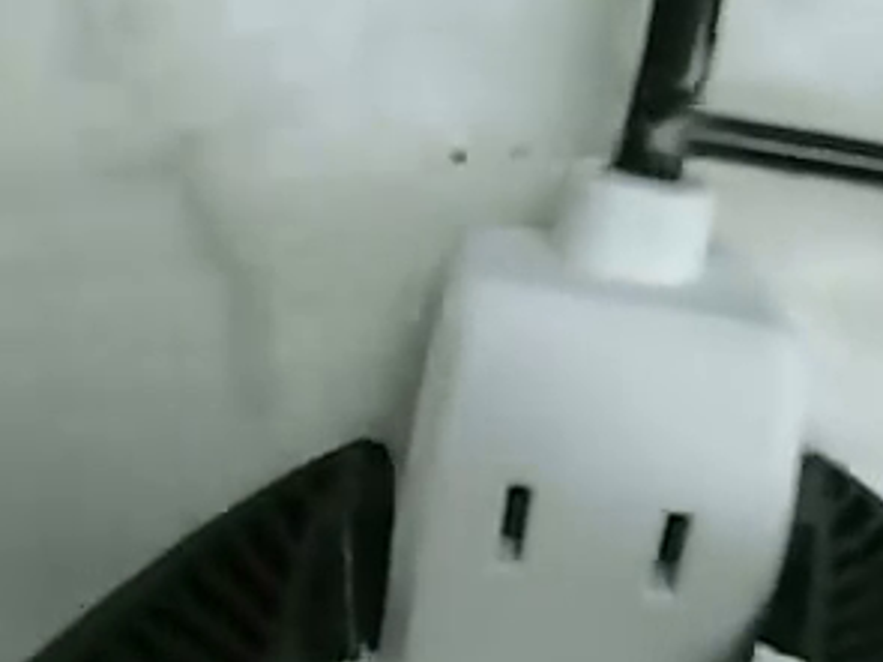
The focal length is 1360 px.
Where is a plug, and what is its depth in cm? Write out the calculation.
Pixel: (609, 411)
Edges: (401, 476), (785, 540)
Size in pixels = sqrt((785 - 401)^2 + (540 - 476)^2) = 389 px
Physical size ≈ 3.4 cm
Distance = focal length * physical size / size in pixels = 1360 * 3.4 / 389 = 11.9 cm
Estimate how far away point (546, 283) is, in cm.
12.0
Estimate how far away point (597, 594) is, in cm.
12.1
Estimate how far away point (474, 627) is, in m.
0.123
